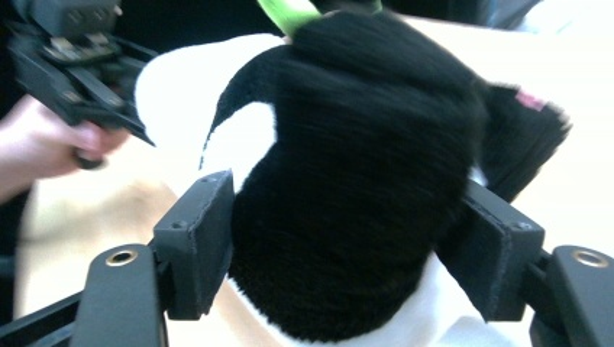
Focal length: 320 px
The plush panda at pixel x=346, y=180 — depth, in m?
0.085
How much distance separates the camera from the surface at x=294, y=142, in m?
0.081
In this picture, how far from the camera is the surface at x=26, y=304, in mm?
296
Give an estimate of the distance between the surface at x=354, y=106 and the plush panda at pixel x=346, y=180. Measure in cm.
2.0
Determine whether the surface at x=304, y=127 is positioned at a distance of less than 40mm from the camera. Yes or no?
No
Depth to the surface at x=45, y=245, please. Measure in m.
0.349
